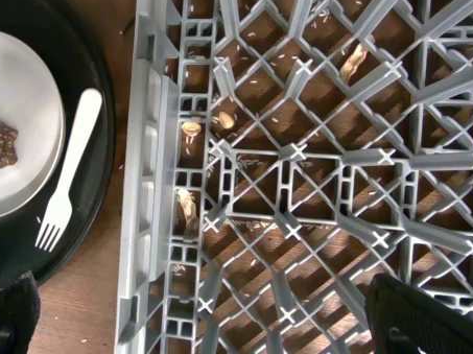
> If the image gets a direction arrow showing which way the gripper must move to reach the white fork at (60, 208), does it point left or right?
left
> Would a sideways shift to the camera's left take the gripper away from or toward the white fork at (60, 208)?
toward
